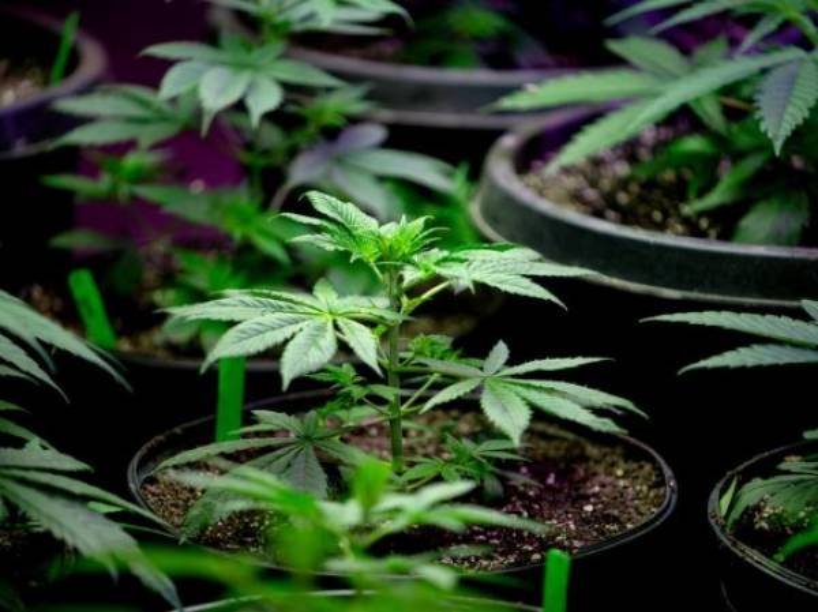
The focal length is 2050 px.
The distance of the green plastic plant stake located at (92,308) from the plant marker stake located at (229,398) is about 0.21 m.
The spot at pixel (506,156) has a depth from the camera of 1.33 m.
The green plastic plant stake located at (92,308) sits 1.25 m from the camera.
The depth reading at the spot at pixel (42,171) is 1.40 m.
